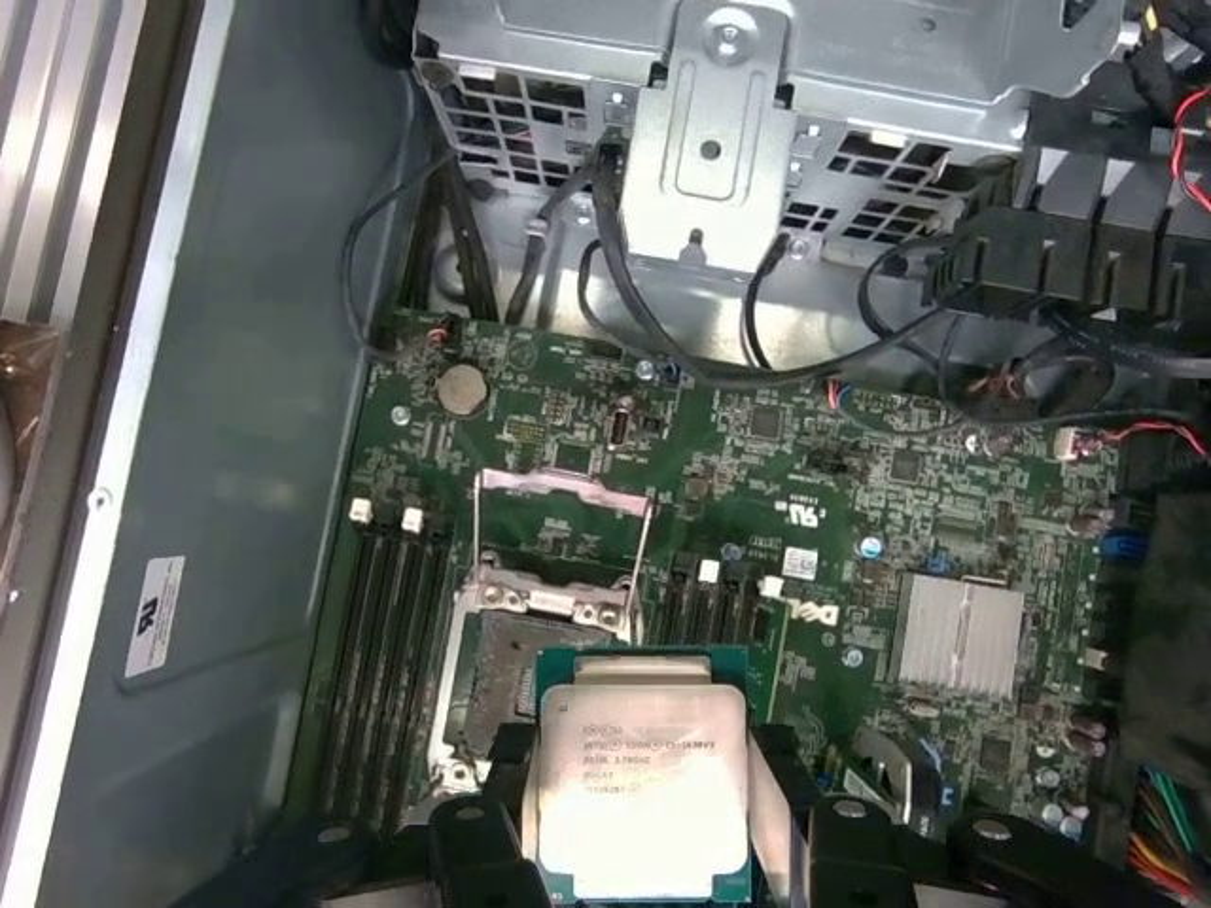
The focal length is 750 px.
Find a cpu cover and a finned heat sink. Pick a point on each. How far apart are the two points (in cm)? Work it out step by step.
Cpu cover: at (568, 487), depth ≈ 30.2 cm
Finned heat sink: at (960, 630), depth ≈ 28.6 cm
Gap in the image plane ≈ 16.0 cm
Depth gap = 30.2 − 28.6 = 1.6 cm
Total distance = √(gap in the image plane² + depth gap²) = √(16.0² + 1.6²) = 16.1 cm
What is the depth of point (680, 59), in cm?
23.0
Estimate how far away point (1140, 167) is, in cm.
22.7
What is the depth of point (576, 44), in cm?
23.2
